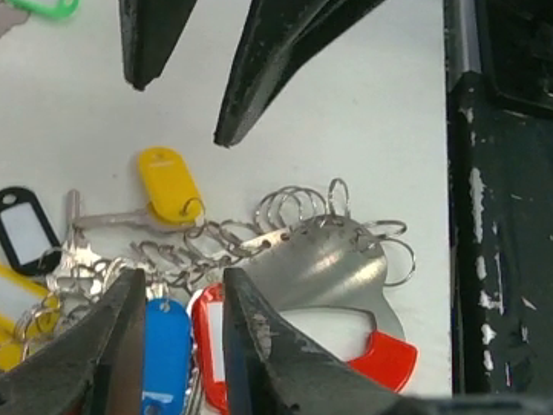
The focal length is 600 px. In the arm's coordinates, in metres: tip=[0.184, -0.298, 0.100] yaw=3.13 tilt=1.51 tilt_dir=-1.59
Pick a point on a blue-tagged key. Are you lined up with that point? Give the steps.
Blue-tagged key: pixel (167, 319)
Where the gripper would land, going straight down: (162, 389)
Offset right in the picture ≈ 0.002 m
Offset up in the picture ≈ 0.026 m
Picture right, in the arm's axes = (cos(yaw), sin(yaw)) = (cos(3.13), sin(3.13)) = (-1.000, 0.012)
Picture up, in the arm's axes = (-sin(yaw), cos(yaw)) = (-0.012, -1.000)
Move = offset right * picture right + offset up * picture up = 0.002 * (-1.000, 0.012) + 0.026 * (-0.012, -1.000) = (-0.002, -0.026) m
New position = tip + move = (0.184, -0.298) + (-0.002, -0.026) = (0.182, -0.324) m
Distance to move = sqrt((-0.002)^2 + (-0.026)^2) = 0.026 m
Lined up (within 0.02 m)? 0.026 >= 0.02, so no
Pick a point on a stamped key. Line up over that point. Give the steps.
Stamped key: pixel (0, 13)
Where the gripper would land, going straight down: (162, 389)
Offset right in the picture ≈ -0.093 m
Offset up in the picture ≈ 0.208 m
Picture right, in the arm's axes = (cos(yaw), sin(yaw)) = (cos(3.13), sin(3.13)) = (-1.000, 0.012)
Picture up, in the arm's axes = (-sin(yaw), cos(yaw)) = (-0.012, -1.000)
Move = offset right * picture right + offset up * picture up = -0.093 * (-1.000, 0.012) + 0.208 * (-0.012, -1.000) = (0.091, -0.209) m
New position = tip + move = (0.184, -0.298) + (0.091, -0.209) = (0.275, -0.507) m
Distance to move = sqrt(0.091^2 + (-0.209)^2) = 0.228 m
Lined up before the move (within 0.02 m)? 0.228 >= 0.02, so no
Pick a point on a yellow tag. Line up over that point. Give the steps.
Yellow tag: pixel (173, 195)
Where the gripper would land, going straight down: (162, 389)
Offset right in the picture ≈ 0.004 m
Offset up in the picture ≈ 0.087 m
Picture right, in the arm's axes = (cos(yaw), sin(yaw)) = (cos(3.13), sin(3.13)) = (-1.000, 0.012)
Picture up, in the arm's axes = (-sin(yaw), cos(yaw)) = (-0.012, -1.000)
Move = offset right * picture right + offset up * picture up = 0.004 * (-1.000, 0.012) + 0.087 * (-0.012, -1.000) = (-0.005, -0.087) m
New position = tip + move = (0.184, -0.298) + (-0.005, -0.087) = (0.179, -0.385) m
Distance to move = sqrt((-0.005)^2 + (-0.087)^2) = 0.087 m
Lined up before the move (within 0.02 m)? 0.087 >= 0.02, so no
